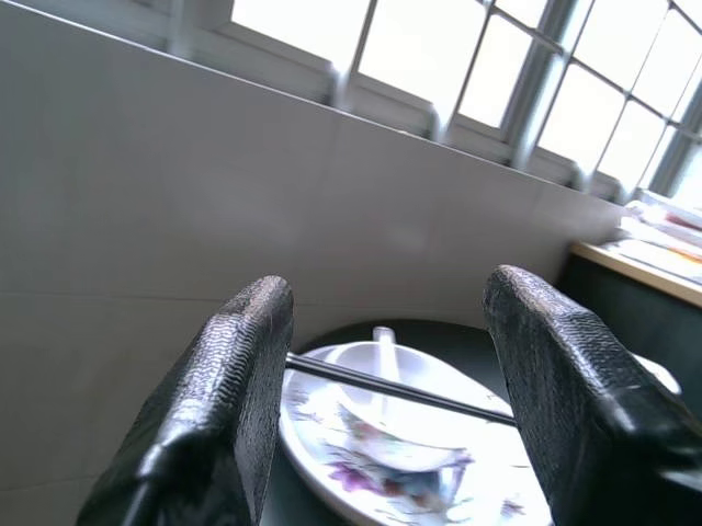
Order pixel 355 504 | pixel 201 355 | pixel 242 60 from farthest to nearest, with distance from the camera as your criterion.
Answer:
pixel 242 60 → pixel 355 504 → pixel 201 355

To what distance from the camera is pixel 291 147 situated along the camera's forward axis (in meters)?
0.458

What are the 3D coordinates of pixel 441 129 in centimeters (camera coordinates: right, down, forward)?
(12.9, -18.1, 63.5)

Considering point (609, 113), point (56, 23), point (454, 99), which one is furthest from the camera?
point (609, 113)

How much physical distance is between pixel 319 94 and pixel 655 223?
692 millimetres

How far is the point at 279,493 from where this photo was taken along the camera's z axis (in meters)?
0.282

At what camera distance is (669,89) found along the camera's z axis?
2.999ft

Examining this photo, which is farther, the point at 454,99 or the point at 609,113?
the point at 609,113

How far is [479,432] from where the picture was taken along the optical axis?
1.205 ft

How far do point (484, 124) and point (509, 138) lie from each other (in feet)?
0.226

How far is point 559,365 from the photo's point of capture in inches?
2.64

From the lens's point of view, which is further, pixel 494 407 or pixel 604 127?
pixel 604 127

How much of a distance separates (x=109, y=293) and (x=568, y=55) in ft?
2.427

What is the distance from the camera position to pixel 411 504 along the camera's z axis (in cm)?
29.7

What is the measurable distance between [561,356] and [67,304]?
17.73 inches

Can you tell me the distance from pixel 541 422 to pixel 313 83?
52.0 cm

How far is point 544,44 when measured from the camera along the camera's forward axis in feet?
2.311

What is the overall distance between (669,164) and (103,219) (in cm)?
115.3

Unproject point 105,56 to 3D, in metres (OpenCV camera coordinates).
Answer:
(-0.193, -0.158, 0.349)

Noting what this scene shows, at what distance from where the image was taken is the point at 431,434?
351mm

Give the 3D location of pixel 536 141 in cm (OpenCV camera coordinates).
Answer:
(31.0, -19.2, 74.2)

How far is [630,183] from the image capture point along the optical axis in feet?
3.115
